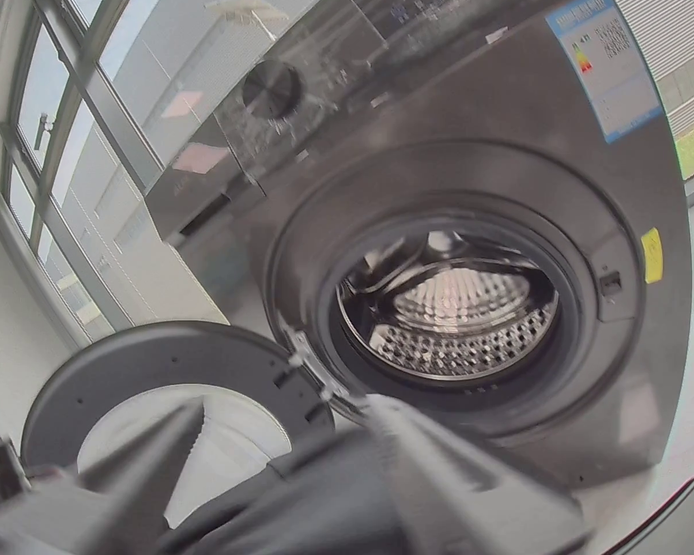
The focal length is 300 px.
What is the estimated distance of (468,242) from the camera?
0.569 meters

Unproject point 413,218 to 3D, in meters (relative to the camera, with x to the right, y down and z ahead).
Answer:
(0.064, -0.055, 0.285)

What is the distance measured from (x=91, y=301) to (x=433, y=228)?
2.905 meters

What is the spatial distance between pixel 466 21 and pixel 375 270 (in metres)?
0.535

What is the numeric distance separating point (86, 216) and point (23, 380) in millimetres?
2205

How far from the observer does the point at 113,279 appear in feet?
6.117

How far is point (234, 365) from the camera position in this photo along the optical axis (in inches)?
14.11

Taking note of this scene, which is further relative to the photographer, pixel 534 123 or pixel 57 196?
pixel 57 196

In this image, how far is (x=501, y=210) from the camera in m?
0.261

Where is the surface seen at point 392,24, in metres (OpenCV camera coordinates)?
(0.045, -0.192, 0.186)

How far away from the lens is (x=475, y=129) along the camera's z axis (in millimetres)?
223

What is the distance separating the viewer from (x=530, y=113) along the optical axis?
0.666 ft

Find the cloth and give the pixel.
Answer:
(325, 536)

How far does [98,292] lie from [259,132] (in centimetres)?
252.8

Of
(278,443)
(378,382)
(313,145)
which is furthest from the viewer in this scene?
(378,382)

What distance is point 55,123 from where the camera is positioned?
1.237 meters

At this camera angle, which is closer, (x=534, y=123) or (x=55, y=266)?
(x=534, y=123)

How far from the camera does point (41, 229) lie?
197.4 cm
